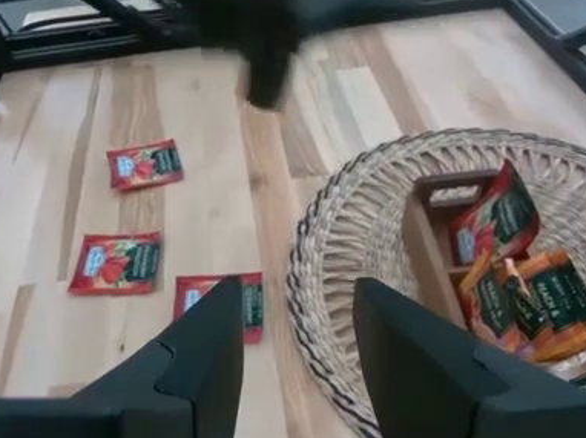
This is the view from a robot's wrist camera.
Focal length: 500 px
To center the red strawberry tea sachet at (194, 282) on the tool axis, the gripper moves 6.1 cm left and 15.8 cm down.
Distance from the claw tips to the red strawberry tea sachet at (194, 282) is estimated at 33.4 cm.
